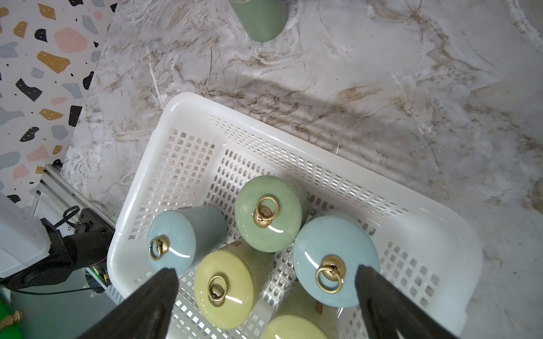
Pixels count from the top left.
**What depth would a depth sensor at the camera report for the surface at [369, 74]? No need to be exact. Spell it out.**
eleven inches

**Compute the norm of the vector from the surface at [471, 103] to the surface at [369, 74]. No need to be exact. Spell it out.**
five inches

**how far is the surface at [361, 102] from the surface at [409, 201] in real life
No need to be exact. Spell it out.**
six inches

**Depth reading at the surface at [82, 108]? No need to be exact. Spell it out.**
nineteen inches

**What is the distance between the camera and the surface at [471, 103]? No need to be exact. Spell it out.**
nine inches

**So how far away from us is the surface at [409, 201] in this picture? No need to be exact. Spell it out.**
six inches

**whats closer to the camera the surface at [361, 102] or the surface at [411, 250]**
the surface at [411, 250]

